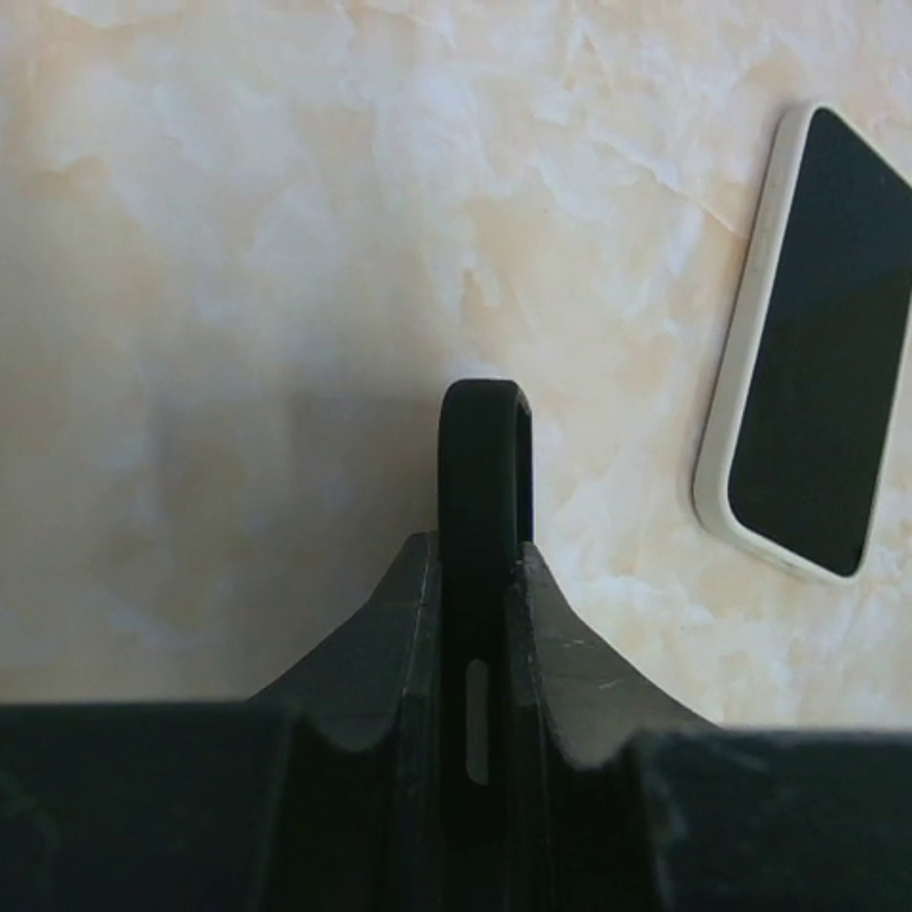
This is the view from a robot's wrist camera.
**Question:** How far apart sideways are the gripper tips and the phone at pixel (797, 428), and in what direction, in m? Tell me briefly.
**Answer:** Best guess: 0.101 m right.

**Question:** What's the approach-axis offset to the phone from the fingertips, in m? Tell me briefly.
**Answer:** About 0.089 m, forward only.

